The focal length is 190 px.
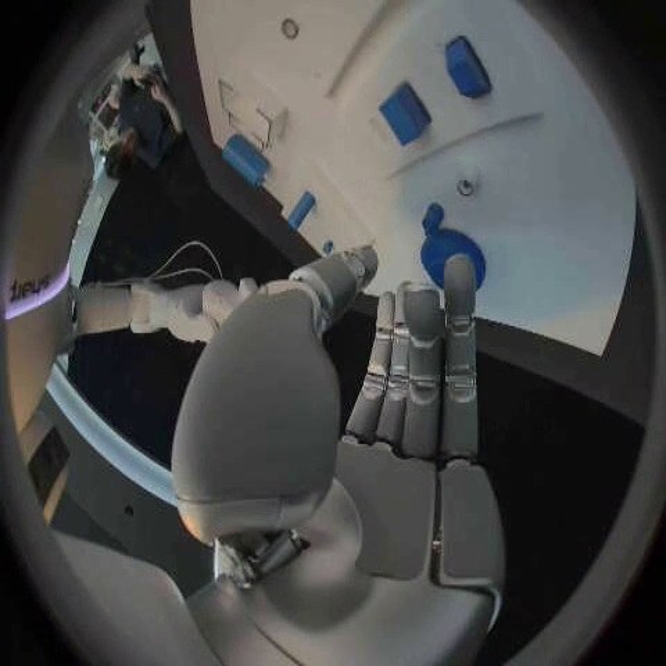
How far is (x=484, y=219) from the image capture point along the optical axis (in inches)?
3.74

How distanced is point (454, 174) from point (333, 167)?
107mm

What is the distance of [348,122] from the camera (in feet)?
0.331

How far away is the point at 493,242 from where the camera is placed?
0.102 meters

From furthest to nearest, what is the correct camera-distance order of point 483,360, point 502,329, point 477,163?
point 483,360 → point 502,329 → point 477,163

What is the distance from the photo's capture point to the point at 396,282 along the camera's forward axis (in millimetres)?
247

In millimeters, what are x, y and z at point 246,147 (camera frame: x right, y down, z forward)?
(-114, -190, 178)

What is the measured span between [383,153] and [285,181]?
16.1 cm

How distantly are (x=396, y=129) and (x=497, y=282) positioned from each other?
5.08 inches

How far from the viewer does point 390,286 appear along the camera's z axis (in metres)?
0.265

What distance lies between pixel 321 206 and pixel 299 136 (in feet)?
0.268

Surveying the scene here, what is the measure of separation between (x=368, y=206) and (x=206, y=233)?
66.5cm

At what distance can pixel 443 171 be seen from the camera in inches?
3.60

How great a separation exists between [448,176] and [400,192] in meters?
0.044

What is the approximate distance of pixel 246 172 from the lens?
194 mm

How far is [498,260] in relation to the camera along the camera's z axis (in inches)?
4.27

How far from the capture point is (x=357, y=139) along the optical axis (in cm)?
10.9

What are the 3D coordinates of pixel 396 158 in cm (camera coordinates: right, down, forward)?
(4.1, -9.6, 10.4)

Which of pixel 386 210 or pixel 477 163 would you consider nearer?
pixel 477 163

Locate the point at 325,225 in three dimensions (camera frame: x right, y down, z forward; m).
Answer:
(-0.015, -0.120, 0.244)

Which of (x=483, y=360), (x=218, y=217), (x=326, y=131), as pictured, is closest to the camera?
(x=326, y=131)

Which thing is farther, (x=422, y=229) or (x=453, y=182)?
(x=422, y=229)

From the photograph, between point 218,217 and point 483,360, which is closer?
point 483,360
